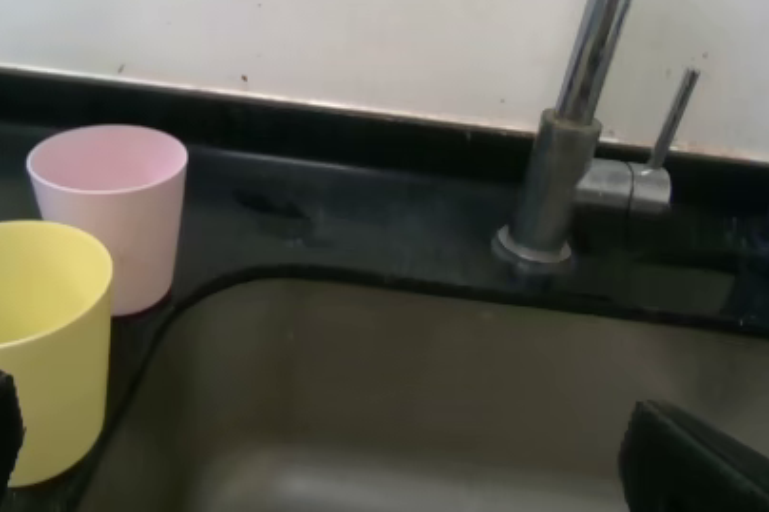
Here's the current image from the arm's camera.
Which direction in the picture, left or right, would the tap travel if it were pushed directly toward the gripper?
left
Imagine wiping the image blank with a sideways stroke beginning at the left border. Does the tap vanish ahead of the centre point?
no
